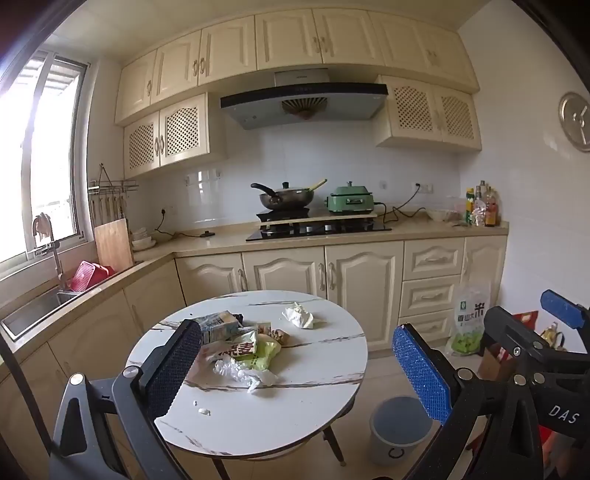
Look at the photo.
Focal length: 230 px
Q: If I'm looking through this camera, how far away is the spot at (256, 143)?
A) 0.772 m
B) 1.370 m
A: B
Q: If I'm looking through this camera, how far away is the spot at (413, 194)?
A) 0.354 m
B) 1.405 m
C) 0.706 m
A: B
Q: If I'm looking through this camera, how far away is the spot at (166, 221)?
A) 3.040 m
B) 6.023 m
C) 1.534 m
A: C
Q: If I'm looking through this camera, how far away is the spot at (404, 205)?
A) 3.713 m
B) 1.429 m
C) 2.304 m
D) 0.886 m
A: B
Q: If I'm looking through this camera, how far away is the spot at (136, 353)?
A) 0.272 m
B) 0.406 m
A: B
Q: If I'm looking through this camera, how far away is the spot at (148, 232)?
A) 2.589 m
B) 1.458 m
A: B
